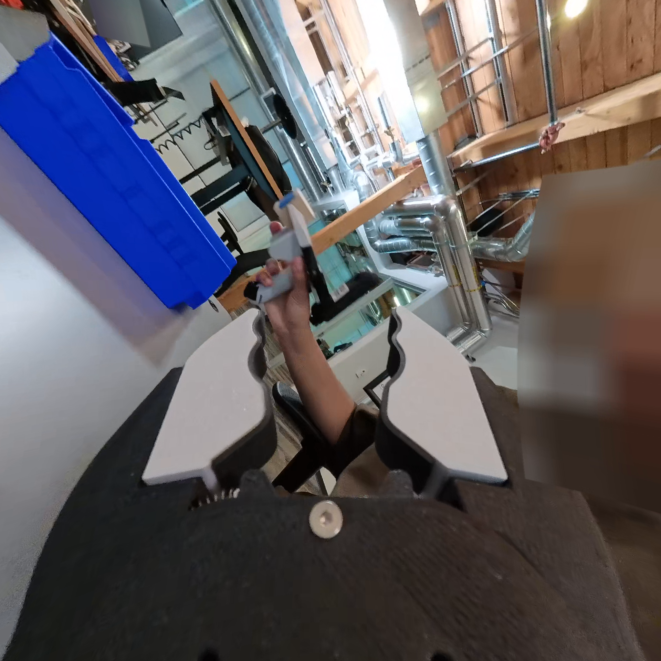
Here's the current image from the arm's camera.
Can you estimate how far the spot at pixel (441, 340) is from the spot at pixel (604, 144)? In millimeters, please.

3161

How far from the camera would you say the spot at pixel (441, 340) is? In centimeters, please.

10.3

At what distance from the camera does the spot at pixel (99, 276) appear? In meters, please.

0.282

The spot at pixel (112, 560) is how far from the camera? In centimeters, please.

4.8

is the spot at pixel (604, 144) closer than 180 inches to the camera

yes

